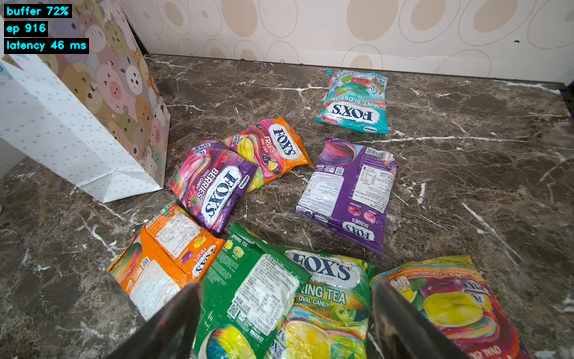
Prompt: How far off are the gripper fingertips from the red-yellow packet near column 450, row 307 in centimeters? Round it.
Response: 22

